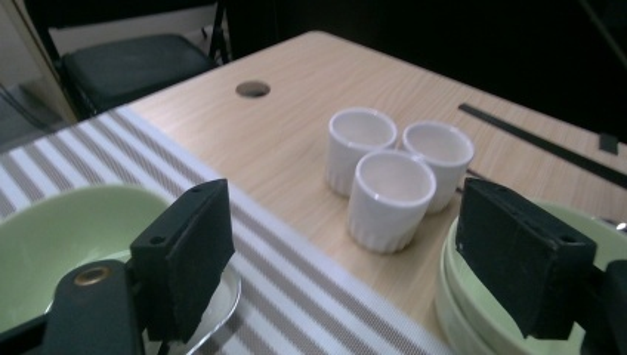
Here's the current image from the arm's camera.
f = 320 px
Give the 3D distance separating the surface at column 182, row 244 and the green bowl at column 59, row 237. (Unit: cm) roughly 21.4 cm
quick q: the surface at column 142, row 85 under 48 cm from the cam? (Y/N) N
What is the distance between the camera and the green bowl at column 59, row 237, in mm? roughly 221 mm
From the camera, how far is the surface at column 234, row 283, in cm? roughly 24.0 cm
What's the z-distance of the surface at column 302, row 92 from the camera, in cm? roughly 46.5 cm
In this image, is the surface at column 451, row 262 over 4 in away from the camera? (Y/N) Y
